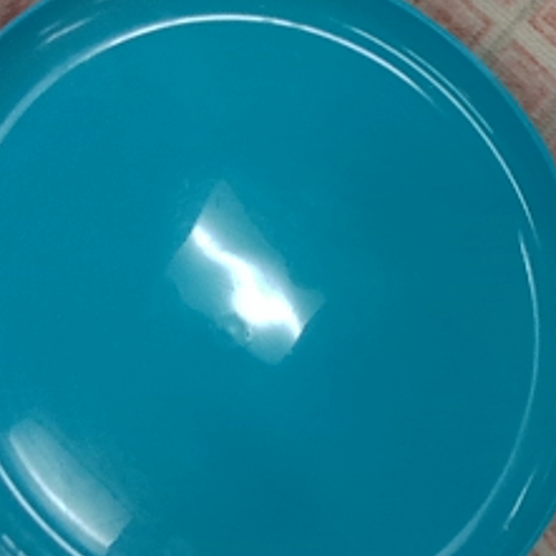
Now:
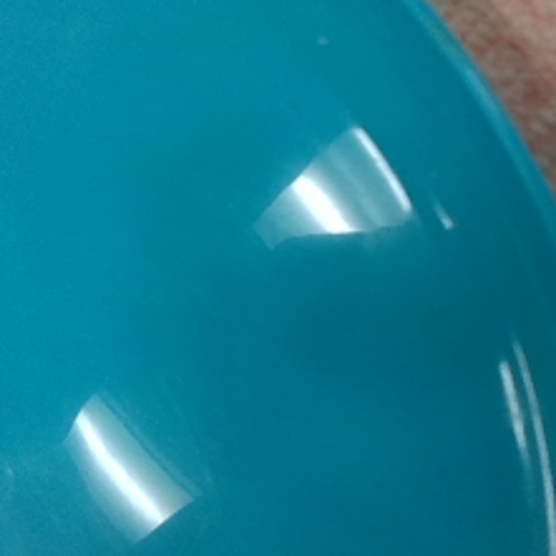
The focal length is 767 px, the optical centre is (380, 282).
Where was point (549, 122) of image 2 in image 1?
[534, 119]
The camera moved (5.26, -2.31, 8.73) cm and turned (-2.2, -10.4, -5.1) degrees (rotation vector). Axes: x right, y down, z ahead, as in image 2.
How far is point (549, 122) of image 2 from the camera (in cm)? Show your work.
Same point in image 1: (534, 119)
Lens distortion: small
Without the rotation = (534, 119) rotated by (2.2, 10.4, 5.1) degrees = (705, 99)
Disparity in x = 705 - 549 = 156 px
Pixels from centre = 705 - 380 = 325 px
Depth = (focal length · move right - pixels from centre · move ahead) / disparity = (767 · 5.26 - 325 · 8.73) / 156 = (4034.42 - 2837.25) / 156 = 1197.17 / 156 = 7.7 cm
